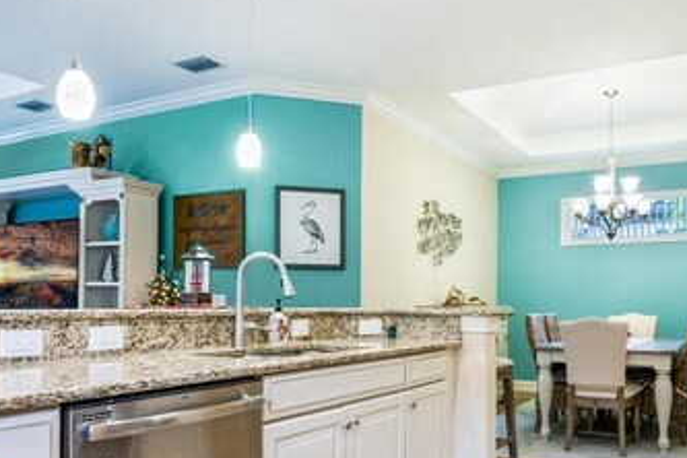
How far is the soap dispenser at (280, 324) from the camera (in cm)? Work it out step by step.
Opposite edges: (278, 298), (278, 344)
Real size ≈ 21.9 cm
Apparent size = 344 - 298 = 46 px
Focal length ≈ 620 px
Depth = focal length × real size / apparent size = 620 × 21.9 / 46 = 295.2 cm
